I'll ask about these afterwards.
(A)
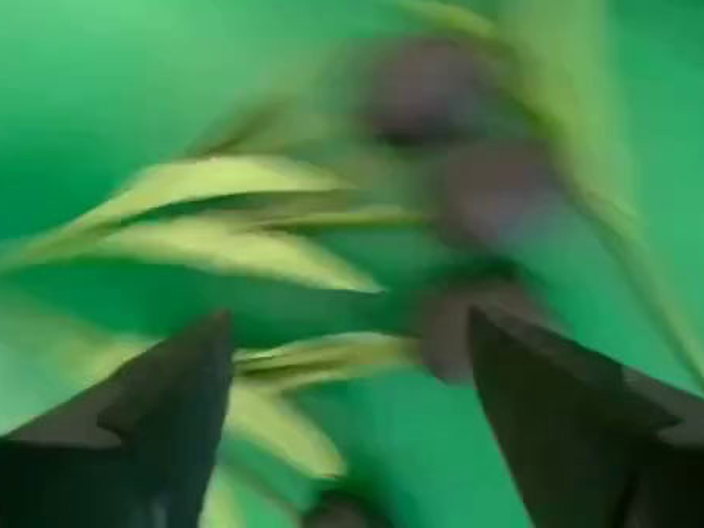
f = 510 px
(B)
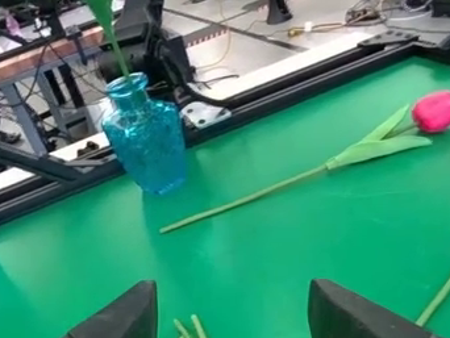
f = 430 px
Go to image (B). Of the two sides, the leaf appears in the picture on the right.
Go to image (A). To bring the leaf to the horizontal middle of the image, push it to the right.
